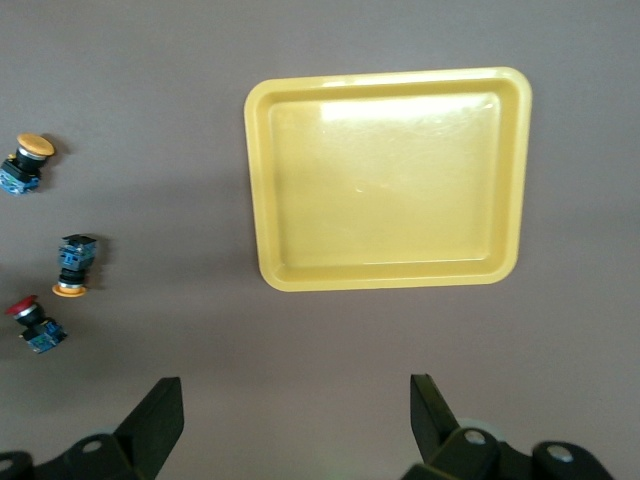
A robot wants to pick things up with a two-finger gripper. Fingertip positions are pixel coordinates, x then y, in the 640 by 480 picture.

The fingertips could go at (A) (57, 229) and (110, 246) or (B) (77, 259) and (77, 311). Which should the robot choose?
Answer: A

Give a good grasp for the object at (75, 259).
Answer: [[56, 260], [104, 272]]

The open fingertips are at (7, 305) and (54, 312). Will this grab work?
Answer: Yes

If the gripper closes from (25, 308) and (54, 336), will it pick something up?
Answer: No

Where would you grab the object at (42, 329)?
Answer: [[17, 299], [62, 344]]

